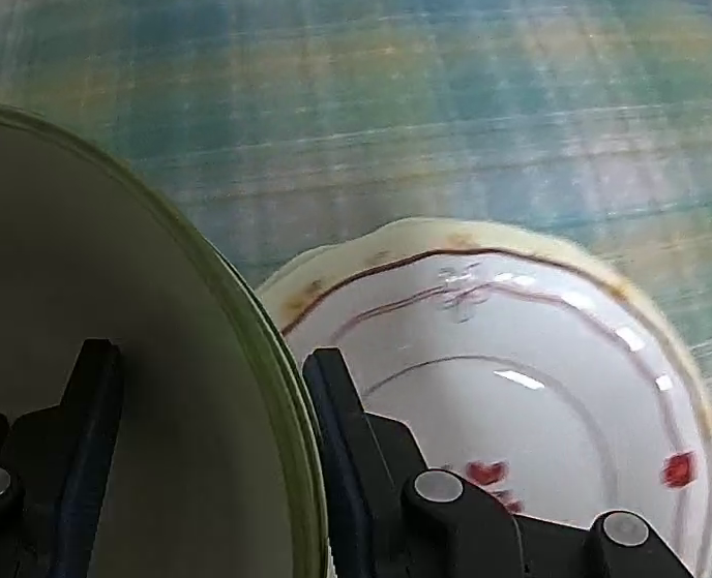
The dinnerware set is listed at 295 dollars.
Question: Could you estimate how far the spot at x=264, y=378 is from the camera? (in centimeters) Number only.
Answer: 7.1

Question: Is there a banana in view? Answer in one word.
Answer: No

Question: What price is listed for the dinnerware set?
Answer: The dinnerware set is listed at 295 dollars.

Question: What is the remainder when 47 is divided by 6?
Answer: The remainder is 5

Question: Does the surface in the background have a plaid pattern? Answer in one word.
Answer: Yes

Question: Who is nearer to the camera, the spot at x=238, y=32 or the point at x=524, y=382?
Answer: point at x=524, y=382

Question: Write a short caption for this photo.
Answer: A black gripper holds the edge of a green-rimmed dish beside decorated plates on a plaid cloth.

